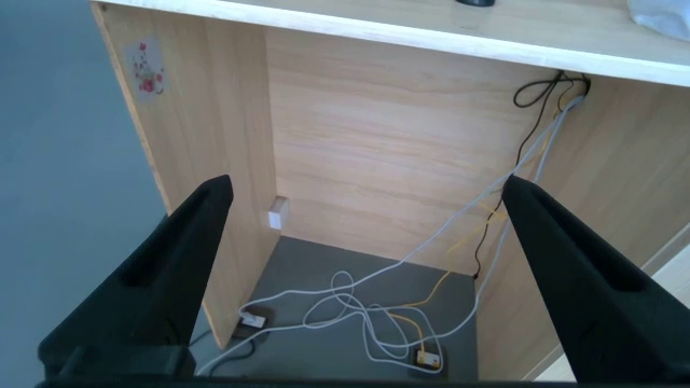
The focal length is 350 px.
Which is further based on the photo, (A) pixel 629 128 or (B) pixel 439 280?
(B) pixel 439 280

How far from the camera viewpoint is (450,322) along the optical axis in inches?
46.59

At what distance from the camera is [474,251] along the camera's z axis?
1240mm

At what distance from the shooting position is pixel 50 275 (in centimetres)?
125.8

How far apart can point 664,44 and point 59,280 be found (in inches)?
63.74

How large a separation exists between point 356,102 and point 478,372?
87.7 centimetres

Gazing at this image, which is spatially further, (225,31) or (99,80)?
(99,80)

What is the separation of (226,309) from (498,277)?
2.618 feet

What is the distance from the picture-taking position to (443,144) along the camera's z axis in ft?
3.269

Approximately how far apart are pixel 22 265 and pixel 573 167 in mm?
1720

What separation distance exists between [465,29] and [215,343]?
110.0cm

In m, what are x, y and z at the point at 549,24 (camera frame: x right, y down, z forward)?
(0.210, -0.181, 0.373)

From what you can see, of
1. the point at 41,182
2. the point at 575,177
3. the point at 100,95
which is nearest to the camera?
the point at 575,177

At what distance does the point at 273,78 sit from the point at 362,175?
381 millimetres

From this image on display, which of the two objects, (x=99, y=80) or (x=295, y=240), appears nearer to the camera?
(x=295, y=240)

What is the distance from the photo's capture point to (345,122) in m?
1.004

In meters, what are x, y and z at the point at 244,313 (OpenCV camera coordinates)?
(-0.316, 0.356, 1.144)

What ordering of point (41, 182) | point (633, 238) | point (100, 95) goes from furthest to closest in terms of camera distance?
point (100, 95) > point (41, 182) > point (633, 238)

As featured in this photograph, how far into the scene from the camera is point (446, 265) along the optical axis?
52.03 inches

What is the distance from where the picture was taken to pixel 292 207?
4.165ft

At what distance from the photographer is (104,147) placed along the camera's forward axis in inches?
64.35

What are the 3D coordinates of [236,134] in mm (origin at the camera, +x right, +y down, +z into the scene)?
(-249, -152, 837)

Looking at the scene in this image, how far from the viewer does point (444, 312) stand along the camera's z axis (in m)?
1.204
